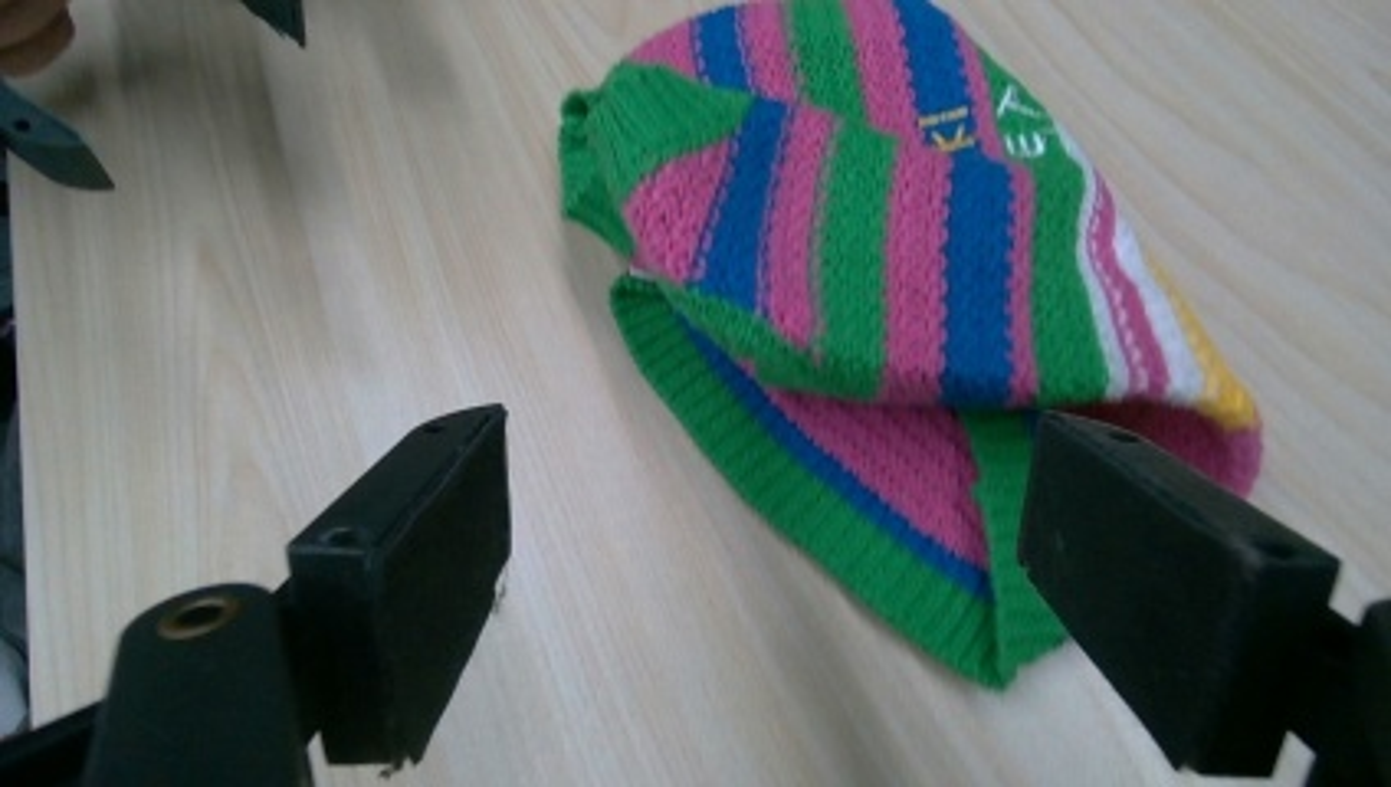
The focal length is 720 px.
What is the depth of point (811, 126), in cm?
19.5
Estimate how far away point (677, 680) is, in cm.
17.2
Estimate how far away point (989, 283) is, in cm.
16.8
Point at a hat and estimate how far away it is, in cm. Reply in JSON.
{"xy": [890, 286], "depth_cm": 17.0}
